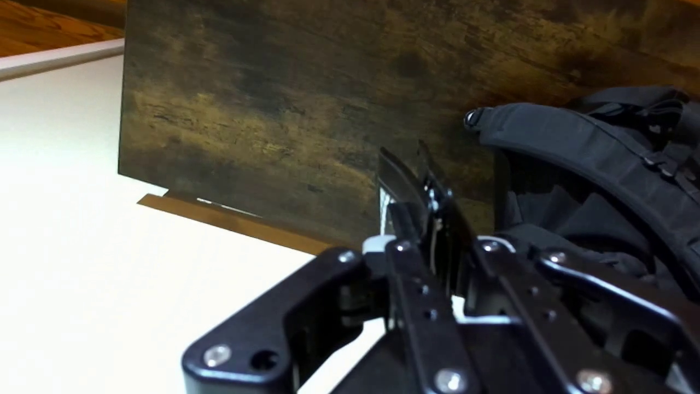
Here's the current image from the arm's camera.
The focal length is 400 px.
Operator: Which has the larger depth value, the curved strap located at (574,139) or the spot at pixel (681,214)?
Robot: the curved strap located at (574,139)
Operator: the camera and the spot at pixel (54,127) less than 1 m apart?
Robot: yes
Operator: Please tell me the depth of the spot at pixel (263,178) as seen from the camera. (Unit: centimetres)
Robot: 46.3 cm
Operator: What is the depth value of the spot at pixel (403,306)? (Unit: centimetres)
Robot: 9.2 cm
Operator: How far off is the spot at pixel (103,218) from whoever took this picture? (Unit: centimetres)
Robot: 44.6 cm
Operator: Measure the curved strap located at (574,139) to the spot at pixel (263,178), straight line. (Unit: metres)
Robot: 0.314 m
